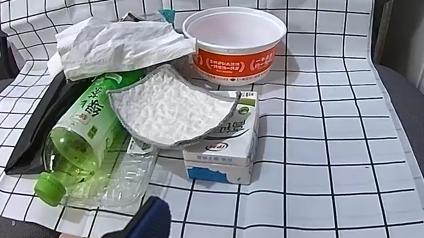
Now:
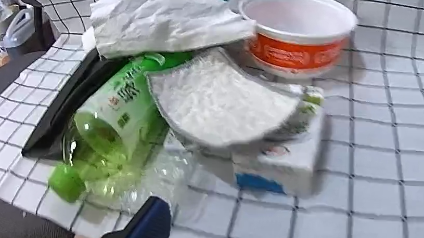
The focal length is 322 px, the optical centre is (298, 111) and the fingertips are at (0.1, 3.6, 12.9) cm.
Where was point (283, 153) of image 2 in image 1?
[223, 148]
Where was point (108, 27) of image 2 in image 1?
[72, 54]
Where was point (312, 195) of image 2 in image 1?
[252, 181]
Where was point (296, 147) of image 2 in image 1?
[234, 143]
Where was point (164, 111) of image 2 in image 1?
[125, 123]
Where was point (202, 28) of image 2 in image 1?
[151, 49]
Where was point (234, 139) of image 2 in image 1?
[183, 140]
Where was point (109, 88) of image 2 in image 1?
[78, 106]
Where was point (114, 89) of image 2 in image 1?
[82, 107]
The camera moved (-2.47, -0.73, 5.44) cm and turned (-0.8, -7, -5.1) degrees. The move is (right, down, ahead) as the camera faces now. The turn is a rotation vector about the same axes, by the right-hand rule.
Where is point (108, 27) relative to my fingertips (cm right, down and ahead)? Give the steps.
Match in image 1: (72, 54)
Lens distortion: too large to triangulate
Depth: about 26.3 cm
Right of the camera: about -18.3 cm
Down from the camera: about -8.1 cm
From the fingertips = (right, down, depth) - fingertips = (-18.3, -8.1, 26.3) - (0.1, 3.6, 12.9) = (-18.4, -11.7, 13.4) cm
Between the fingers? no
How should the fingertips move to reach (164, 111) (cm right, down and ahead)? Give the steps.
Match in image 1: (125, 123)
Lens distortion: too large to triangulate
Depth: about 26.5 cm
Right of the camera: about -11.8 cm
Down from the camera: about 0.0 cm
From the fingertips = (right, down, depth) - fingertips = (-11.8, 0.0, 26.5) - (0.1, 3.6, 12.9) = (-11.9, -3.6, 13.6) cm
Between the fingers? no
